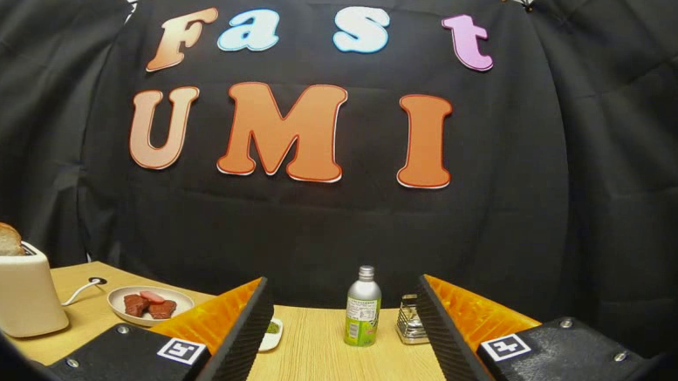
[request] Please report the distance between the lens and the worktop seen at <311, 370>.
A) 168.9 centimeters
B) 363.6 centimeters
C) 78.4 centimeters
D) 36.4 centimeters
[reply] D) 36.4 centimeters
[request] Camera-to-spot at pixel <489, 166> range?
A) 79.9 centimeters
B) 18.4 centimeters
C) 166.5 centimeters
D) 38.3 centimeters
[reply] A) 79.9 centimeters
[request] What is the Euclidean distance between the spot at pixel <126, 221> and the spot at pixel <494, 5>?
A) 855.1 centimeters
B) 394.3 centimeters
C) 181.9 centimeters
D) 83.9 centimeters
[reply] C) 181.9 centimeters
[request] Estimate the camera's range to the spot at pixel <208, 168>.
A) 81.2 centimeters
B) 328.6 centimeters
C) 163.3 centimeters
D) 40.3 centimeters
[reply] A) 81.2 centimeters
[request] So how far away from us is the spot at pixel <277, 187> in this picture?
A) 145.2 centimeters
B) 24.0 centimeters
C) 79.7 centimeters
D) 43.8 centimeters
[reply] C) 79.7 centimeters
[request] How far from the camera would you say the spot at pixel <174, 68> is?
A) 151.7 centimeters
B) 47.6 centimeters
C) 84.9 centimeters
[reply] C) 84.9 centimeters
